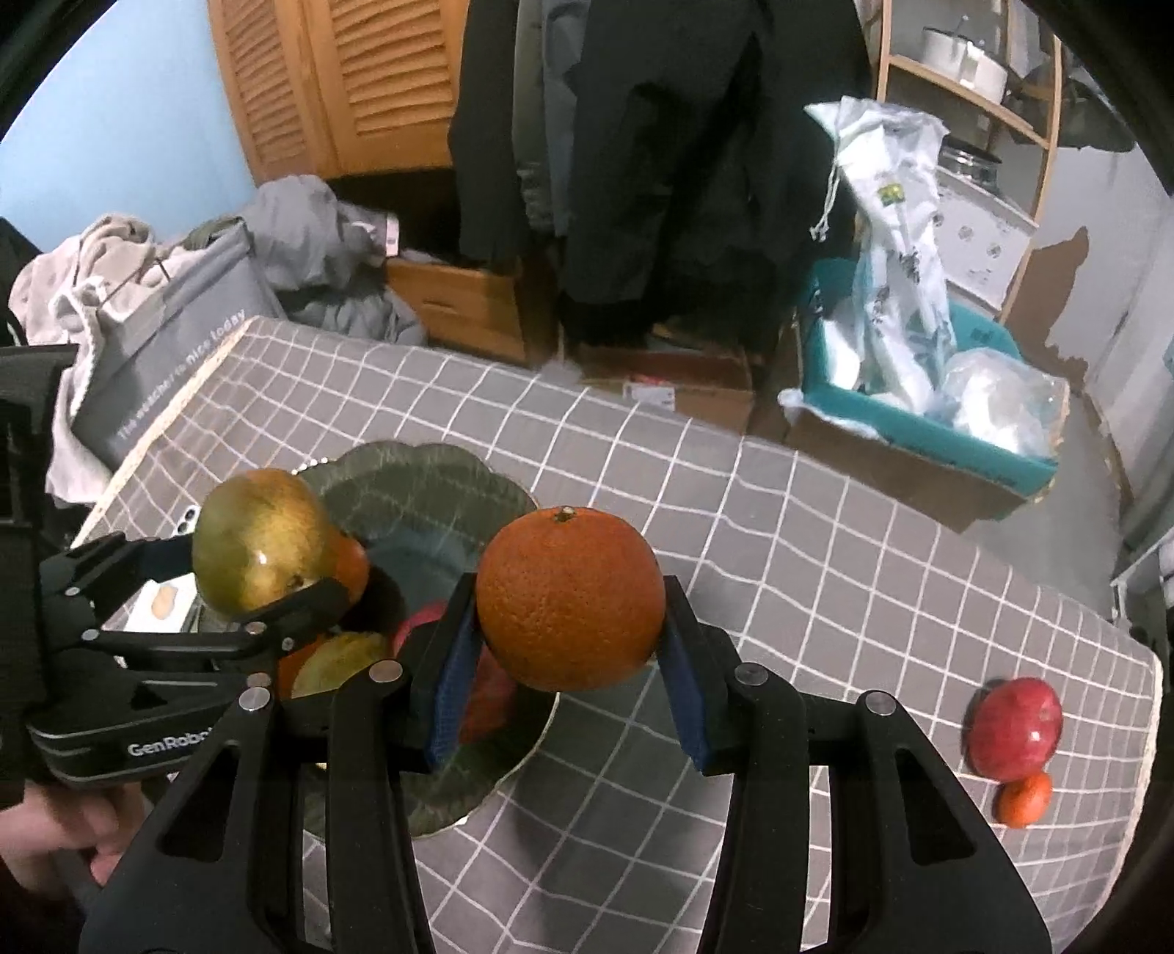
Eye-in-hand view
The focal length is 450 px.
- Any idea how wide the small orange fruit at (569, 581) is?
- 4.1 cm.
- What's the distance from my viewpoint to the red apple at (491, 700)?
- 17.7 cm.
